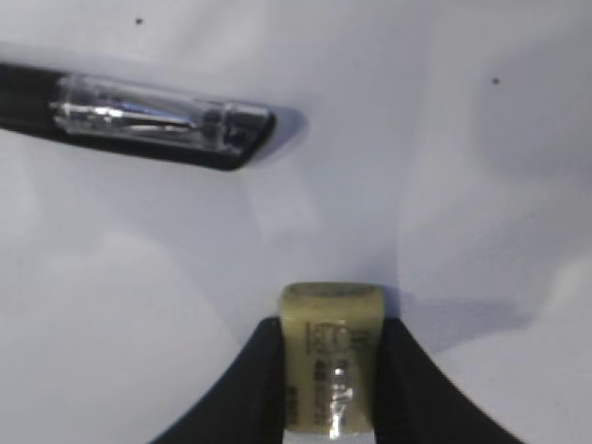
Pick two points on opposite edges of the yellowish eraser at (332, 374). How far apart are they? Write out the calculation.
Real size ≈ 3.5 cm
Edges: (332, 282), (332, 439)
Size in pixels = 439 - 282 = 157 px
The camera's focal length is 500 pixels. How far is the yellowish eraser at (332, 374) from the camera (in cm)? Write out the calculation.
Distance from the camera = focal length · real size / size in pixels = 500 · 3.5 / 157 = 11.1 cm
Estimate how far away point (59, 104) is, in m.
0.089
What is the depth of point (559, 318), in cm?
11.7
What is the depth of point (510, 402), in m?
0.127
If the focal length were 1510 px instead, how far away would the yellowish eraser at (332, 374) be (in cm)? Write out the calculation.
Distance from the camera = focal length · real size / size in pixels = 1510 · 3.5 / 157 = 33.7 cm
